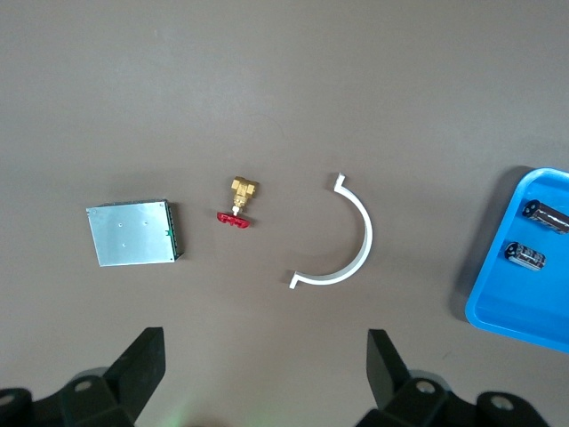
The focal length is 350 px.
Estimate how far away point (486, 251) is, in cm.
54.6
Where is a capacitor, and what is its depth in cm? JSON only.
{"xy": [518, 253], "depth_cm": 51.1}
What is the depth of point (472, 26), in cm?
47.4
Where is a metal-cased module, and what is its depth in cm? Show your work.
Position in the image: (133, 231)
Edge pixels: (131, 202), (136, 264)
Apparent size = sqrt((136 - 131)^2 + (264 - 202)^2) = 62 px
Real size ≈ 10.1 cm
Depth = focal length * real size / apparent size = 350 * 10.1 / 62 = 57.0 cm
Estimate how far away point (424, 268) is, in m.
0.559
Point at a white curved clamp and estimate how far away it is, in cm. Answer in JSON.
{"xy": [329, 279], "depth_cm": 55.0}
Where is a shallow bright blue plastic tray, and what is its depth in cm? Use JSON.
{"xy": [520, 302], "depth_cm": 55.8}
